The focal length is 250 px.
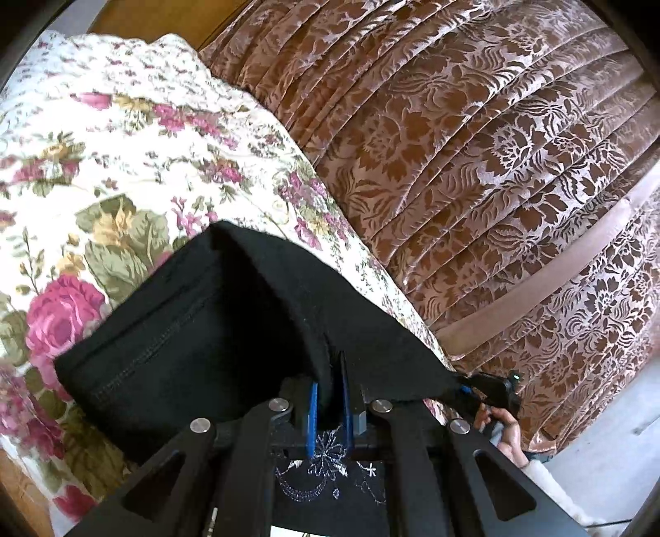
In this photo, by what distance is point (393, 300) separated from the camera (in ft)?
1.700

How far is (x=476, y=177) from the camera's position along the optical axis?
0.435m

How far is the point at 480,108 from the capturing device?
347 millimetres

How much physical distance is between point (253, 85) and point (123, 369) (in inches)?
24.29

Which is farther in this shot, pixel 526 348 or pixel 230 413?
pixel 526 348

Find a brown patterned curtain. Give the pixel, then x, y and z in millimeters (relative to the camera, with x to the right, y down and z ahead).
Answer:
(474, 165), at (314, -261, 427)

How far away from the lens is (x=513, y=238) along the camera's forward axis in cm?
47.8

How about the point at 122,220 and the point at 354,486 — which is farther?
the point at 354,486

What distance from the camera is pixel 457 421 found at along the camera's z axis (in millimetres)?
67

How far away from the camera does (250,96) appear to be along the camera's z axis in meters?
0.442

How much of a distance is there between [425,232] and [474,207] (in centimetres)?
13.7

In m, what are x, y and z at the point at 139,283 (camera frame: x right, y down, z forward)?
(-0.118, -0.003, 0.127)

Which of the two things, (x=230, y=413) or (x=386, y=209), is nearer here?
(x=230, y=413)

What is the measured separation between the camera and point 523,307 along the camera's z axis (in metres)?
0.522

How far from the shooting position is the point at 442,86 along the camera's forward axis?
350 mm

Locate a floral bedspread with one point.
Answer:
(104, 165)

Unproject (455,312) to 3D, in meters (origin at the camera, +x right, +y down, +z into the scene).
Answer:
(0.364, 0.069, 0.658)

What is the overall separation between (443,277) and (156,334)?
0.632 m

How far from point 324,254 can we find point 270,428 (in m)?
0.321
